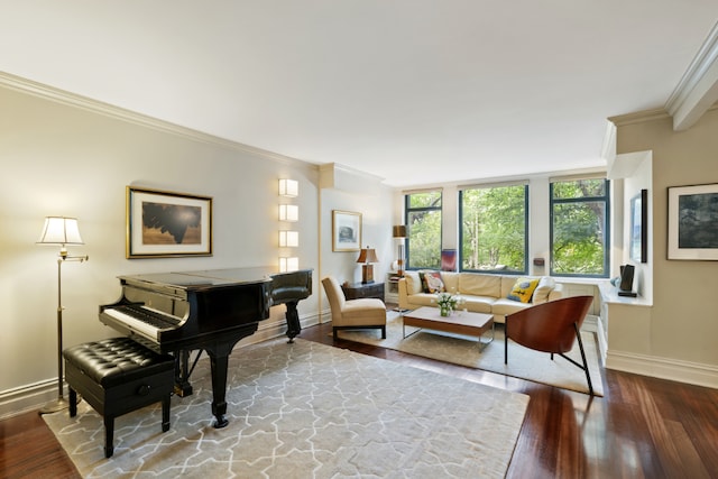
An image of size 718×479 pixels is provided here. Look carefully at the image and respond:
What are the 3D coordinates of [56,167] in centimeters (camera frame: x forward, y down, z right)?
(274, -62, -261)

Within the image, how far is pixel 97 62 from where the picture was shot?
228 centimetres

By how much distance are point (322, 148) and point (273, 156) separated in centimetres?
76

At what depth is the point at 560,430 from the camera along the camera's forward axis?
233 centimetres

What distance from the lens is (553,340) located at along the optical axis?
10.2 feet

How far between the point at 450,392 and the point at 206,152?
3.74 meters

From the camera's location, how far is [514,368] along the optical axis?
3.43m

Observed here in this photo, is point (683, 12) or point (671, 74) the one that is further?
point (671, 74)

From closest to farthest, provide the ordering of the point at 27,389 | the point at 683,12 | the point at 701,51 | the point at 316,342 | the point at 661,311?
the point at 683,12
the point at 701,51
the point at 27,389
the point at 661,311
the point at 316,342

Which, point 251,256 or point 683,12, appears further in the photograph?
point 251,256

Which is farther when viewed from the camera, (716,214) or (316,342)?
(316,342)

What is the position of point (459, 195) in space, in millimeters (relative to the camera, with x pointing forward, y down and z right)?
(6637, -913, 2095)

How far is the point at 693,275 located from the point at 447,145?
2.84 metres

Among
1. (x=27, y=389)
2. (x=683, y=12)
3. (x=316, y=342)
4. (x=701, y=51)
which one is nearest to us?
(x=683, y=12)

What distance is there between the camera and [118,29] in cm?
192

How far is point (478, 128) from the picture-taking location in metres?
3.59

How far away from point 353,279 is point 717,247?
15.3 ft

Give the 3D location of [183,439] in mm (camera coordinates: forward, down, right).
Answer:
(2252, 1414, -1243)

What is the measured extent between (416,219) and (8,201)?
20.6ft

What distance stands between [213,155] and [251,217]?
0.90 m

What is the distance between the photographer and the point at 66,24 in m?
1.88

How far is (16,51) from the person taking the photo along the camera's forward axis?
2.14 m

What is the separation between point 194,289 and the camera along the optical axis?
224cm
